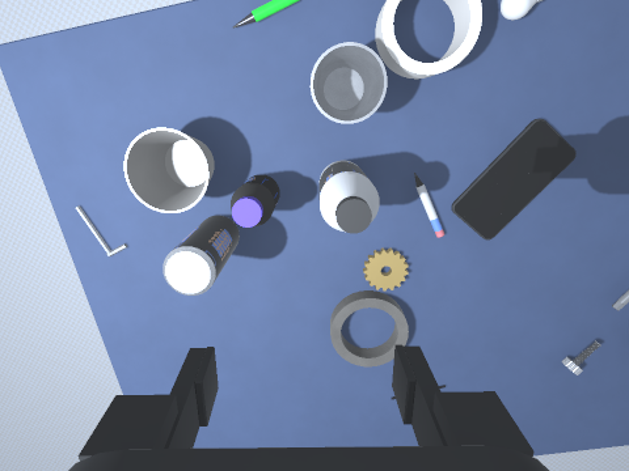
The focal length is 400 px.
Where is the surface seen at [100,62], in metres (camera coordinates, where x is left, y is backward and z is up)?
(0.250, -0.457, 0.202)

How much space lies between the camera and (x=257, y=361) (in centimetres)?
57.2

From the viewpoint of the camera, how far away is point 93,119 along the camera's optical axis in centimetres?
47.6

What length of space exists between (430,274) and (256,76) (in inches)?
13.03

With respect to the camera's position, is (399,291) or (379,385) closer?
(399,291)

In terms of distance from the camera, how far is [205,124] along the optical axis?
1.565ft

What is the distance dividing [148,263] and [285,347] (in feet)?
0.725

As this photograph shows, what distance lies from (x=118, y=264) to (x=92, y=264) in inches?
1.43

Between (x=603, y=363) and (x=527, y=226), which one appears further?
(x=603, y=363)

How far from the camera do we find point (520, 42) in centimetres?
45.0

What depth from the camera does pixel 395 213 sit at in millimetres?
507

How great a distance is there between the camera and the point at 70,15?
122.8 cm

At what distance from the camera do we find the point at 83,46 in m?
0.452

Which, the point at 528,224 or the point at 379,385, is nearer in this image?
the point at 528,224

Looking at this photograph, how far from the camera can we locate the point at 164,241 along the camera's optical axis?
1.707ft

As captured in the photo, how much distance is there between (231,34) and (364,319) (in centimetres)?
39.5

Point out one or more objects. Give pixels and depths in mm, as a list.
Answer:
- can [201,255]: 384 mm
- cup [349,83]: 459 mm
- gear [381,262]: 515 mm
- bottle [345,189]: 360 mm
- pen [429,207]: 494 mm

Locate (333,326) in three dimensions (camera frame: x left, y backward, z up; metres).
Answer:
(-0.025, -0.528, -0.121)
